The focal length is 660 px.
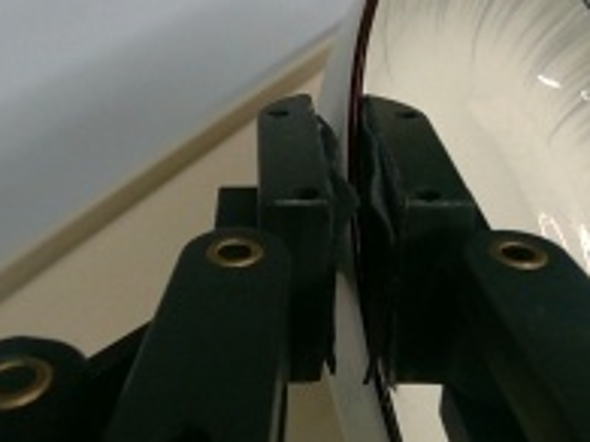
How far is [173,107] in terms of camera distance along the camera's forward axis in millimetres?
234

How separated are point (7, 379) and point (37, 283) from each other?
0.451 ft

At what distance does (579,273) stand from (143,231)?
0.525 feet

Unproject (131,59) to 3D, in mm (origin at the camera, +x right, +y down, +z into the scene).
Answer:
(-59, -58, 232)

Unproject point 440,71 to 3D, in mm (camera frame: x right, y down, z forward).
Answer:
(40, -42, 181)

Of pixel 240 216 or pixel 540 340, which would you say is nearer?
pixel 540 340

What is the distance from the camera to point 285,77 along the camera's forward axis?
0.249 m

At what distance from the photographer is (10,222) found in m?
0.194

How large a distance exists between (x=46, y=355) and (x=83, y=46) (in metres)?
0.184

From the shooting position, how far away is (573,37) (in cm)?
20.0

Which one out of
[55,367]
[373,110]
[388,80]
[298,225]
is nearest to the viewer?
[55,367]

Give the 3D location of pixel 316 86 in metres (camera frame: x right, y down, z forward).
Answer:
(0.009, -0.055, 0.266)

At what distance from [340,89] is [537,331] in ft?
0.211

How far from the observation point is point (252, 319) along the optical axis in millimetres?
66

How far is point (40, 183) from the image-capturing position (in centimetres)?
20.2

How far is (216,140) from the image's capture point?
0.232 meters

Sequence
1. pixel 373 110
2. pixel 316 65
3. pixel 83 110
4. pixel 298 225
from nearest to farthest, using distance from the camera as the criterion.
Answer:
pixel 298 225 → pixel 373 110 → pixel 83 110 → pixel 316 65

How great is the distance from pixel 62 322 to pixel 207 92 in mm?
100

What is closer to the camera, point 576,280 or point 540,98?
point 576,280

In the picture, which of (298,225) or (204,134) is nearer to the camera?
(298,225)

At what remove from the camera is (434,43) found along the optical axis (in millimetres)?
176

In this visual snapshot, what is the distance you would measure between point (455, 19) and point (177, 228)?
10.9 centimetres

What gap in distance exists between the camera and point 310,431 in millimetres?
217
